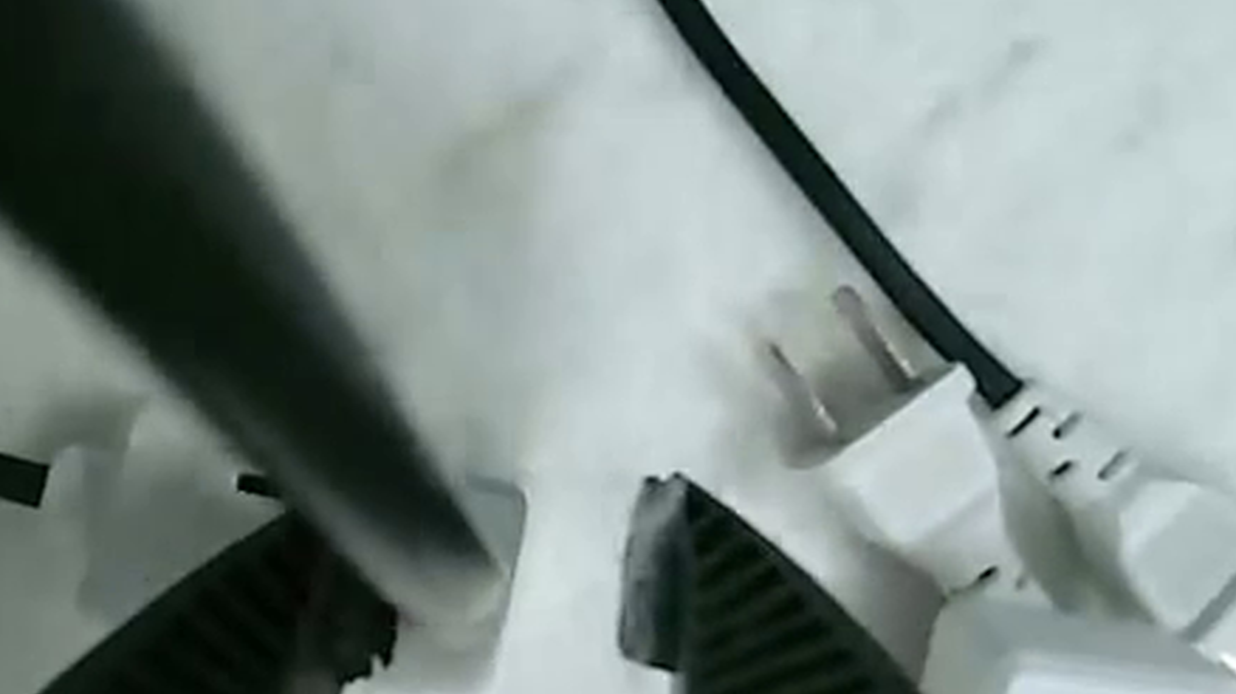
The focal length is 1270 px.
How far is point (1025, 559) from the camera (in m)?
0.166
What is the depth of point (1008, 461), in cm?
16.6
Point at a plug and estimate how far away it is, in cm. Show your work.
Location: (907, 466)
Endpoints: (824, 480), (976, 420)
Span in pixels = √((976 - 824)² + (480 - 420)²) = 163 px
Physical span ≈ 2.1 cm
Distance from the camera = focal length × physical span / span in pixels = 1270 × 2.1 / 163 = 16.4 cm
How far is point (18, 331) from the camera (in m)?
0.162
